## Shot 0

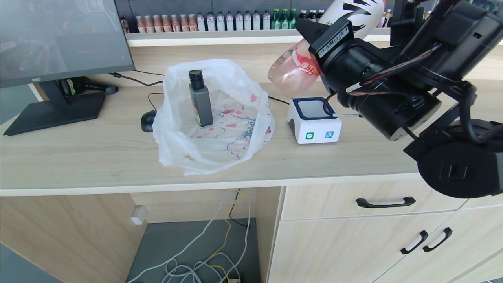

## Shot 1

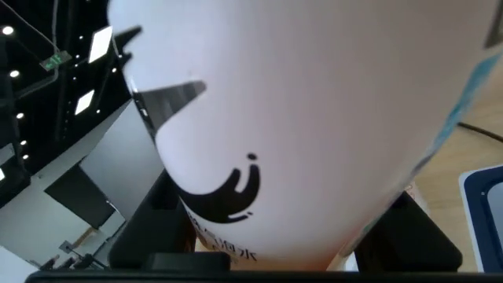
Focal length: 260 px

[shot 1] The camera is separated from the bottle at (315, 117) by 48 millimeters.
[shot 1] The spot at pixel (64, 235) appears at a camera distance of 4167 millimeters.
